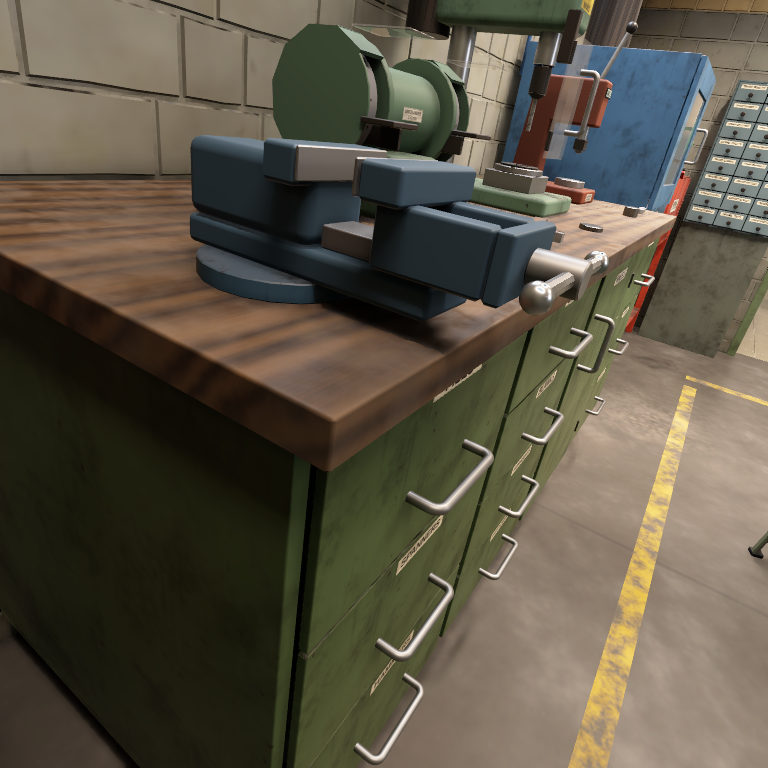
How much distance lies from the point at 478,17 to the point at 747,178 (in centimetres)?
233.4

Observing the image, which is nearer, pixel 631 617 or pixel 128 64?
pixel 128 64

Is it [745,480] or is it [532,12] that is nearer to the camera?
[532,12]

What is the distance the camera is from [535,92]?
114.7 cm

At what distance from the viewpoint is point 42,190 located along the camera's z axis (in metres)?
0.69

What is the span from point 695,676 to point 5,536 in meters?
1.37

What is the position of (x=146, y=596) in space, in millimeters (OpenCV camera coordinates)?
(-248, 222, 536)

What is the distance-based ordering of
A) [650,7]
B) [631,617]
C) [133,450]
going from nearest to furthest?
1. [133,450]
2. [631,617]
3. [650,7]

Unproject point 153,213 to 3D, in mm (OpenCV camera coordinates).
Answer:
(-297, -219, 660)

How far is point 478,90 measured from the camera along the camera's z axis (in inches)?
68.23

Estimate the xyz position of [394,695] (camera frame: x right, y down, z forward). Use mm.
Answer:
(17, 493, 812)

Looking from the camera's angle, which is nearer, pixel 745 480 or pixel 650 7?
pixel 745 480

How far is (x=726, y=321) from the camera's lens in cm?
296.8

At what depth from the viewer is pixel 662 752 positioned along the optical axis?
0.98 meters

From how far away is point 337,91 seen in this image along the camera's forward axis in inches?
27.80

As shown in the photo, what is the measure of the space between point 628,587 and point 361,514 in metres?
1.20

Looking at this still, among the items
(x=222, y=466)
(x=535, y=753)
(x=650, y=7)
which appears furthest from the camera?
(x=650, y=7)

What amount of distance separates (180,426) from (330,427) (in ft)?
0.54

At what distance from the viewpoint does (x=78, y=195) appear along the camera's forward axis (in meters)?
0.69

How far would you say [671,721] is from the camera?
1037 millimetres

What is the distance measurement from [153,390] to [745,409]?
9.260ft

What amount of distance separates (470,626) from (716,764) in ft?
1.66

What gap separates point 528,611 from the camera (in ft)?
4.03
